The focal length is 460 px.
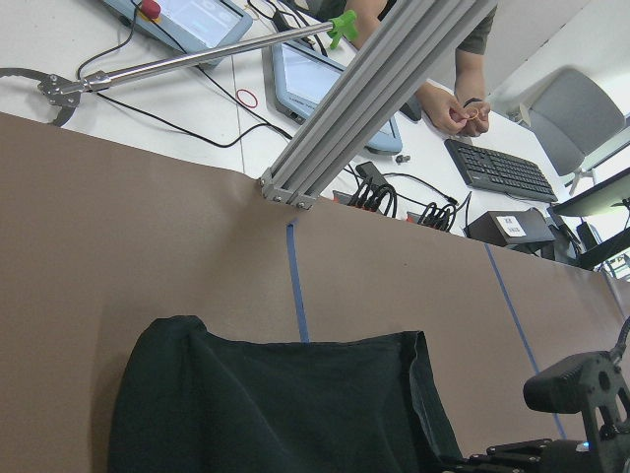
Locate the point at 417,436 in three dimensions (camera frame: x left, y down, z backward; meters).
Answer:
(-0.104, 0.201, -0.467)

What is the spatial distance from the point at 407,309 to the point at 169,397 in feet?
1.076

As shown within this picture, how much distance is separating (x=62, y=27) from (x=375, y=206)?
0.538 metres

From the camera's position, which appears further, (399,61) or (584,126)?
(584,126)

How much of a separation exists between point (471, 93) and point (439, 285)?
884 mm

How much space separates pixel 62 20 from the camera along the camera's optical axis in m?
0.663

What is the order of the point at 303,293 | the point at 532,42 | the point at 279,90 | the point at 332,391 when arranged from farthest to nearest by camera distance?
the point at 532,42 > the point at 279,90 > the point at 303,293 > the point at 332,391

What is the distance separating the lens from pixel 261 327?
17.48 inches

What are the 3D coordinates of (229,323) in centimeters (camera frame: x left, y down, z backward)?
(8.0, 7.9, -42.8)

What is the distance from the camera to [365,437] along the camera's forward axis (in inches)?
16.88

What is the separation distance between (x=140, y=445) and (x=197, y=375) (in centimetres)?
6.0

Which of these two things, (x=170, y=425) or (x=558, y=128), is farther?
(x=558, y=128)

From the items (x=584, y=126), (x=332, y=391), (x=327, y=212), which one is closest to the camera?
(x=332, y=391)

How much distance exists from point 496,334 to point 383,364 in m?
0.247

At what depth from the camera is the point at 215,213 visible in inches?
19.15

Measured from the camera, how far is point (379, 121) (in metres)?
0.455

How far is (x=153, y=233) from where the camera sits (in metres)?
0.433

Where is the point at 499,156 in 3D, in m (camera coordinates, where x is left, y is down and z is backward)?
(-0.513, -0.231, -1.276)

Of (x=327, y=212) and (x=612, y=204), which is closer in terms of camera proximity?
(x=327, y=212)

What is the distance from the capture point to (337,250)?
562 millimetres

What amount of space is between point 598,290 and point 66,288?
0.979 meters

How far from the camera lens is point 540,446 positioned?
0.357 meters

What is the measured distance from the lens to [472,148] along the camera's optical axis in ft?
3.954
